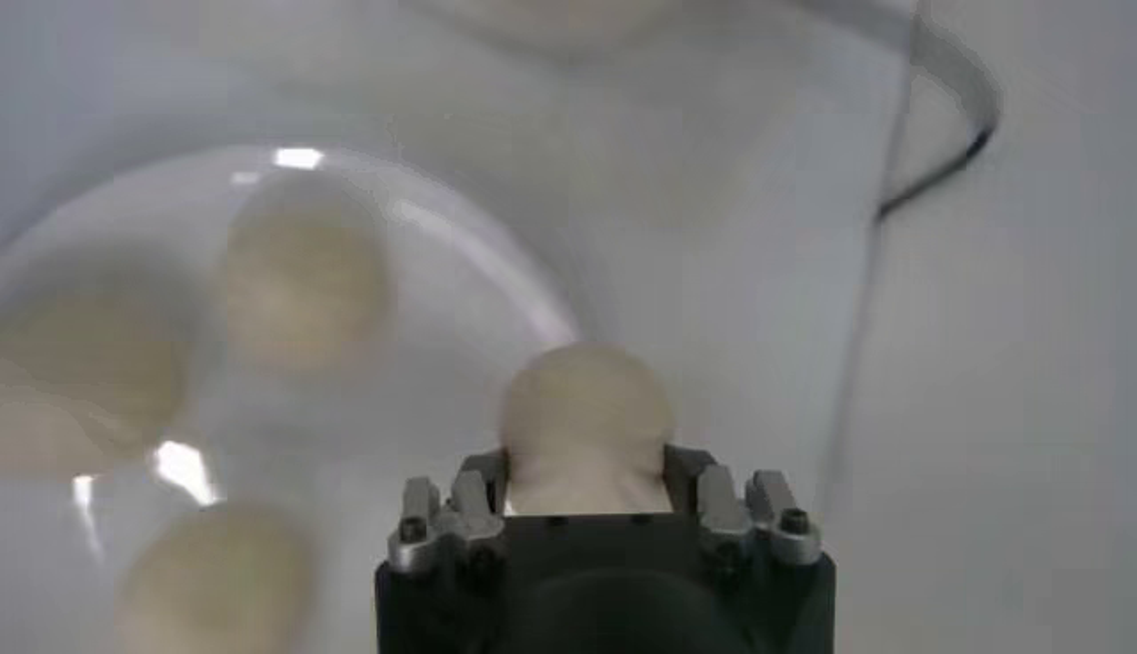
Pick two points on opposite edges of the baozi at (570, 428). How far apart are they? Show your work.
Actual span: about 6.7 cm
Edges: (501, 430), (672, 426)
Apparent span = sqrt((672 - 501)^2 + (430 - 426)^2) = 171 px
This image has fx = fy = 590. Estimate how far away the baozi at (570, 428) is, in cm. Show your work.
Distance from the camera = focal length * actual span / apparent span = 590 * 6.7 / 171 = 23.1 cm
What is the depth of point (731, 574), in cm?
14.9
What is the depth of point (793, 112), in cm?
43.8
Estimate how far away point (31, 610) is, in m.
0.281
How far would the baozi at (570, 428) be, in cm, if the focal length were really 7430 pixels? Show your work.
Distance from the camera = focal length * actual span / apparent span = 7430 * 6.7 / 171 = 291.1 cm
